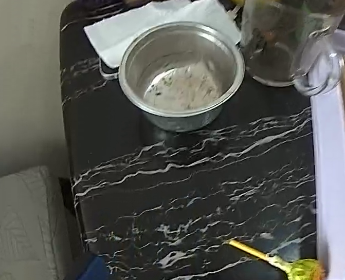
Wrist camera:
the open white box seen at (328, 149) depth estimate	23.5 centimeters
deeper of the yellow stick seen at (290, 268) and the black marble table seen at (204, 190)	The black marble table
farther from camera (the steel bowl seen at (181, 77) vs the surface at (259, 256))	The steel bowl seen at (181, 77)
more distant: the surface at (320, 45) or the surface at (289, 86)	The surface at (289, 86)
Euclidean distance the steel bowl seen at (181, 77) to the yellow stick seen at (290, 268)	19.8 centimeters
